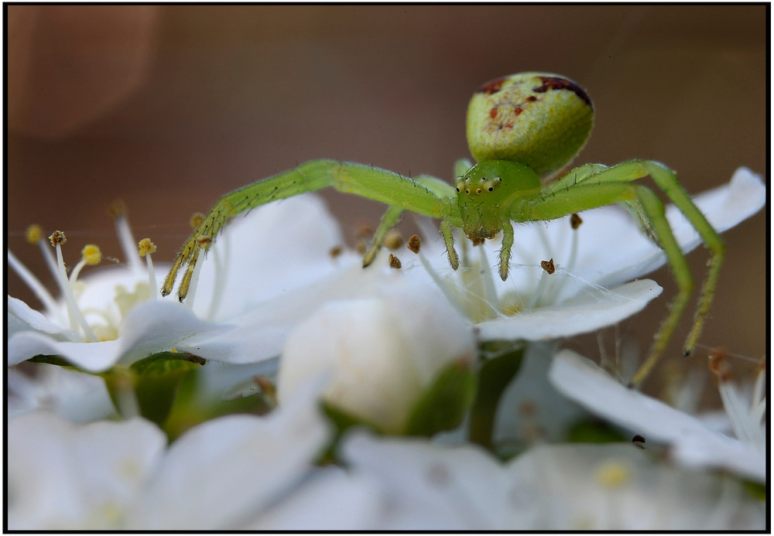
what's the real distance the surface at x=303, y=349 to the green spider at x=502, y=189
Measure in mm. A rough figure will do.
10mm
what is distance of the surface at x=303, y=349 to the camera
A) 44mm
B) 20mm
B)
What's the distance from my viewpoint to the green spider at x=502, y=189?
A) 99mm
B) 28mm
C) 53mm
B)
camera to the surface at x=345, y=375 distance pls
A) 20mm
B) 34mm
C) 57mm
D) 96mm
A)
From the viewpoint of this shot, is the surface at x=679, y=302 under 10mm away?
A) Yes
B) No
B)
